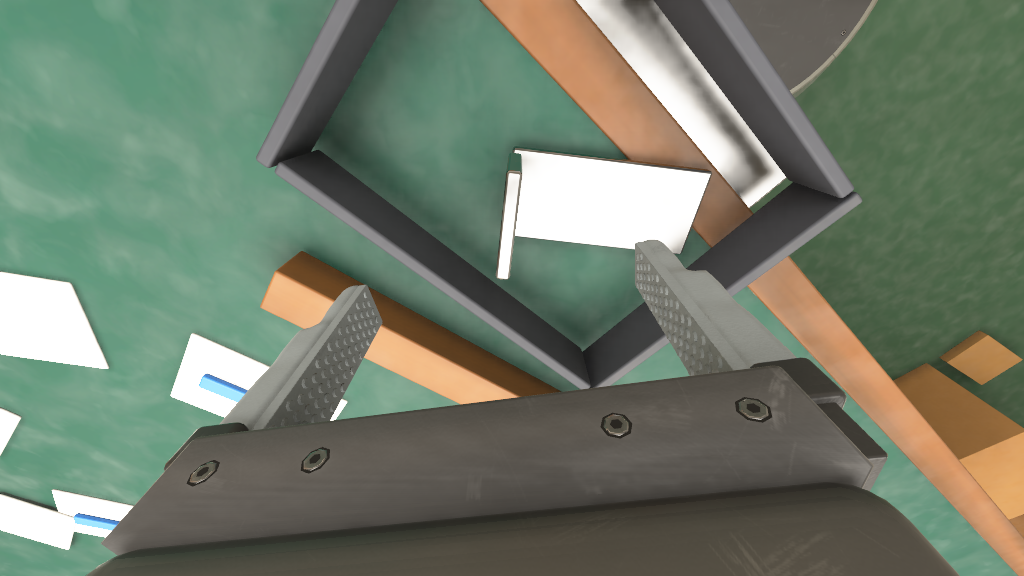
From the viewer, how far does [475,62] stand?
8.38 inches

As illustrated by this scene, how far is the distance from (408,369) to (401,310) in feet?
0.152

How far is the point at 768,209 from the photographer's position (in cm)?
23.8

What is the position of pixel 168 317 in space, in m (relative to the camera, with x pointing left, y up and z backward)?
(0.286, -0.025, -0.301)

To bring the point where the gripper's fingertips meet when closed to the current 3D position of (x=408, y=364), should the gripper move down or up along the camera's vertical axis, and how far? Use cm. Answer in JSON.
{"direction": "down", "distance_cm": 6.0}

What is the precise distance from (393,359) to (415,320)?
0.034 meters

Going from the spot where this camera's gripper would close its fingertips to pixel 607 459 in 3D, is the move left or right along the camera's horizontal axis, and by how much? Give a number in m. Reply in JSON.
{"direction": "right", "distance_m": 0.018}

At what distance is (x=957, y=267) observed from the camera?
3.728ft

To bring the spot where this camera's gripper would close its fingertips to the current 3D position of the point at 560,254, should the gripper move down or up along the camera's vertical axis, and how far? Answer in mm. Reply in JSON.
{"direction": "up", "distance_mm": 24}

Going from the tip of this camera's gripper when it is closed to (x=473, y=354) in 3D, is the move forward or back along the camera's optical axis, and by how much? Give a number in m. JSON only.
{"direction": "forward", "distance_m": 0.148}

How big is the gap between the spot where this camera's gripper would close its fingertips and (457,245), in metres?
0.126

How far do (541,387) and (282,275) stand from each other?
8.69 inches

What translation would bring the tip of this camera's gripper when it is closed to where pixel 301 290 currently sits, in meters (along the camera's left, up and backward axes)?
(0.139, -0.003, -0.094)

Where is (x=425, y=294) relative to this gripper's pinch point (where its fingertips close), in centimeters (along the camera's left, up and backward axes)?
(6.5, -0.7, -13.7)

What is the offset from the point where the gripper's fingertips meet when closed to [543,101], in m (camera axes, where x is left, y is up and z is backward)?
(-0.024, 0.113, -0.070)

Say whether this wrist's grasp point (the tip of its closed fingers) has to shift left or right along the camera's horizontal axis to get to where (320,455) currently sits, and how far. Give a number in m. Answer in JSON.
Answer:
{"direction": "left", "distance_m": 0.028}

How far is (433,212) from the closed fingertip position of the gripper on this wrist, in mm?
127

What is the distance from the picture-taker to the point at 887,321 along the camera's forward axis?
4.058 feet

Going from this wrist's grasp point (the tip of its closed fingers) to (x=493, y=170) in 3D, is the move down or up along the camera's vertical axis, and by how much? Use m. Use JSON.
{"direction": "up", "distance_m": 0.077}

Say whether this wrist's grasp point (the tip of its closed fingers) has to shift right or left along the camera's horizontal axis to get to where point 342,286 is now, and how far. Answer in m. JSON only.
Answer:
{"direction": "left", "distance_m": 0.121}
